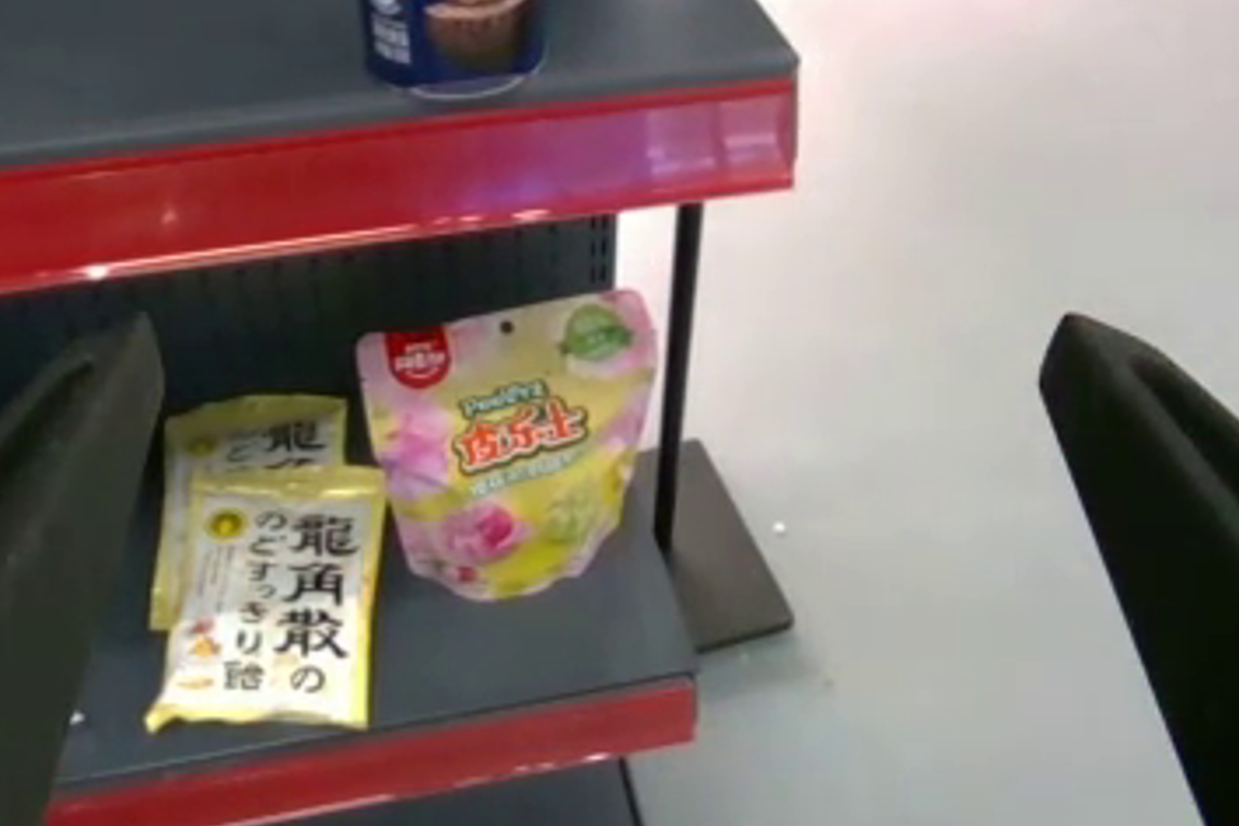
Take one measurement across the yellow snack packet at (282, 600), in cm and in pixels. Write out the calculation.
Actual size: about 11.9 cm
Opposite edges: (188, 592), (373, 609)
Size in pixels = sqrt((373 - 188)^2 + (609 - 592)^2) = 186 px
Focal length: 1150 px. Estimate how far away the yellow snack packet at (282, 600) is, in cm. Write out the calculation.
Distance = focal length * actual size / size in pixels = 1150 * 11.9 / 186 = 73.6 cm
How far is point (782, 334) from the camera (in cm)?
177.4
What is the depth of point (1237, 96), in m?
2.224
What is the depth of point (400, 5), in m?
0.372
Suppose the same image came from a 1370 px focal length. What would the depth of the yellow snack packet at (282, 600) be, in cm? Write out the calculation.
Distance = focal length * actual size / size in pixels = 1370 * 11.9 / 186 = 87.7 cm
